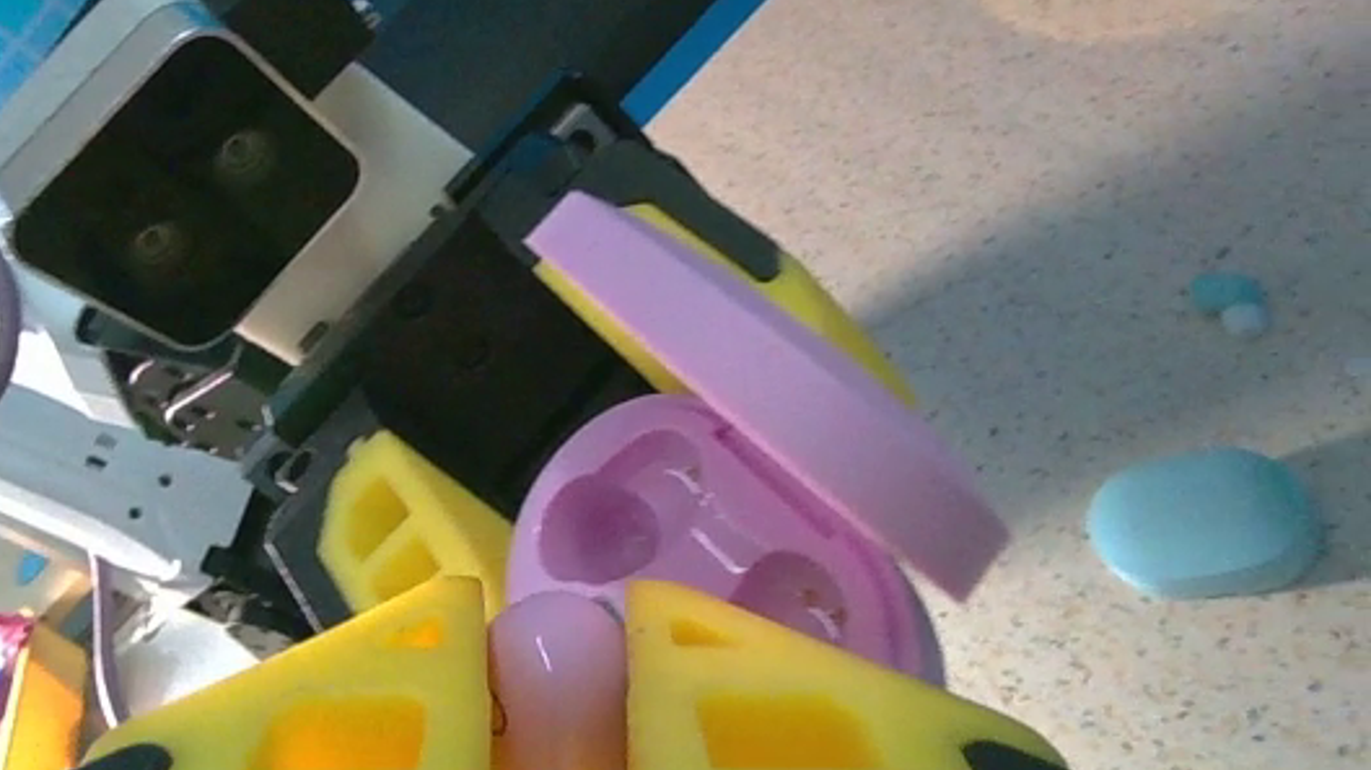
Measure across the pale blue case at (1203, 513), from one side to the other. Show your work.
True span ≈ 4.4 cm
Edges: (1198, 450), (1210, 597)
Span in pixels = sqrt((1210 - 1198)^2 + (597 - 450)^2) = 147 px
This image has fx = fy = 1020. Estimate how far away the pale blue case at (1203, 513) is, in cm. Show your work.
Distance from the camera = focal length * true span / span in pixels = 1020 * 4.4 / 147 = 30.5 cm
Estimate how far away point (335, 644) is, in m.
0.077
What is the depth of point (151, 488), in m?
0.431
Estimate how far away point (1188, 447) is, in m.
0.342
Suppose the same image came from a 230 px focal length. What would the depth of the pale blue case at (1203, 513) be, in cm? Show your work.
Distance from the camera = focal length * true span / span in pixels = 230 * 4.4 / 147 = 6.9 cm
